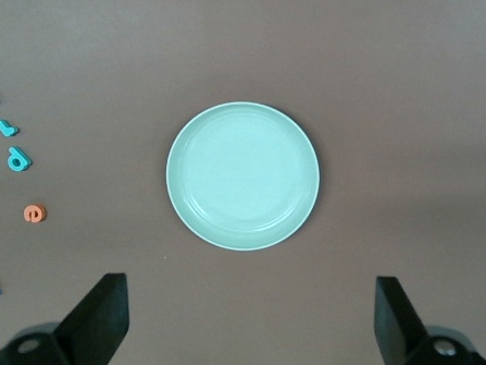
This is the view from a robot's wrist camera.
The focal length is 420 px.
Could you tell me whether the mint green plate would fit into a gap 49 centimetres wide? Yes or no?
yes
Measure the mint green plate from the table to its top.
Its top is 1.9 centimetres up.
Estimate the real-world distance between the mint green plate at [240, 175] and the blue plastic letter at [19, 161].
approx 30.9 centimetres
